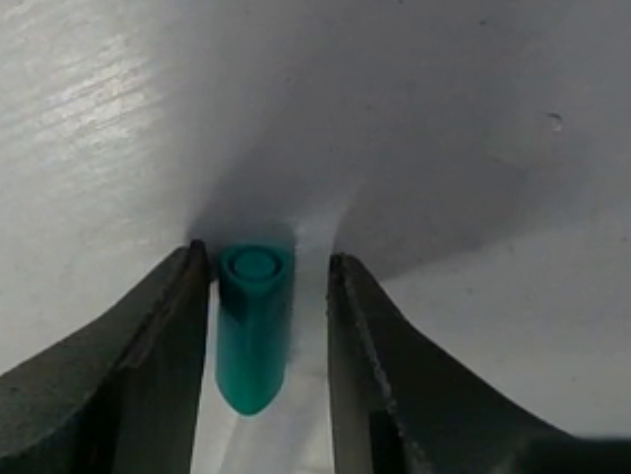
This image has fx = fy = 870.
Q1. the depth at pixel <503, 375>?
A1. ~16.7 centimeters.

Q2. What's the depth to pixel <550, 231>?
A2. ~14.5 centimeters.

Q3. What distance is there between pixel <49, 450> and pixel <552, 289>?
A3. ~10.7 centimeters.

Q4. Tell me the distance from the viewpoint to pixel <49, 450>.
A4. ~6.6 centimeters.

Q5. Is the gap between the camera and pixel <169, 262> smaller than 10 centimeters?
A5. No.

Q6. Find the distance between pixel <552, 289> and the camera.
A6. ~15.3 centimeters.

